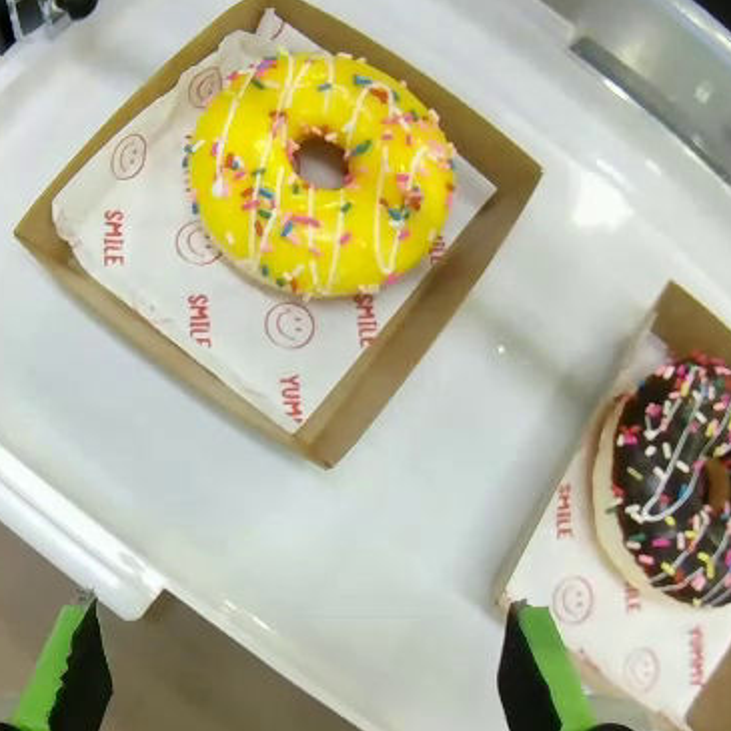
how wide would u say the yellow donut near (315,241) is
0.090 m
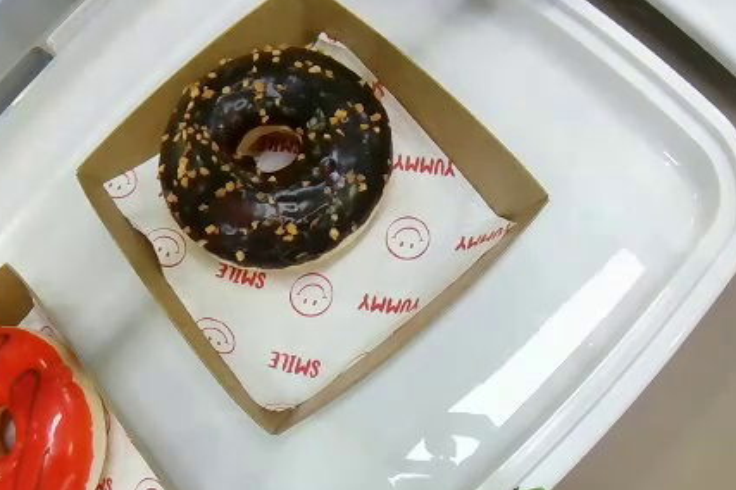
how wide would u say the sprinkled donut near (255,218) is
0.089 m
